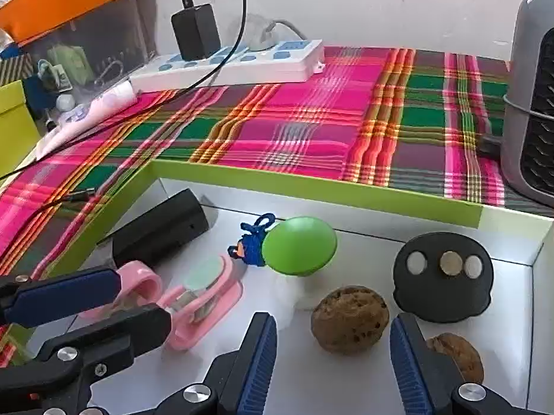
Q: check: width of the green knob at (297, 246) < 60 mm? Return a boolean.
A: true
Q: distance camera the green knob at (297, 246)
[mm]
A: 156 mm
